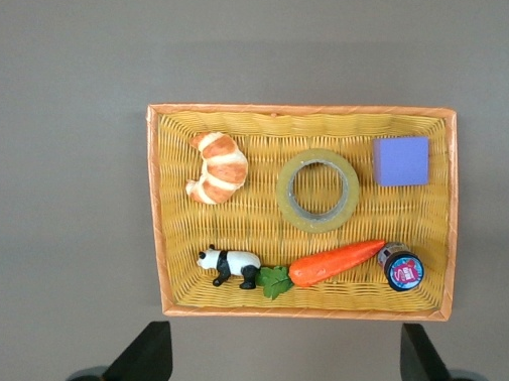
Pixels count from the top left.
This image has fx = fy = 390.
> Is the gripper lined up with the tape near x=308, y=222 to within 2 cm? Answer yes or no.
yes
> Side of the toy panda with respect to the end effector: left or right?
Left, no doubt.
> What is the distance that the fingertips are from the small bottle, in cm? Roughly is fine.
I'd put it at 35 cm.
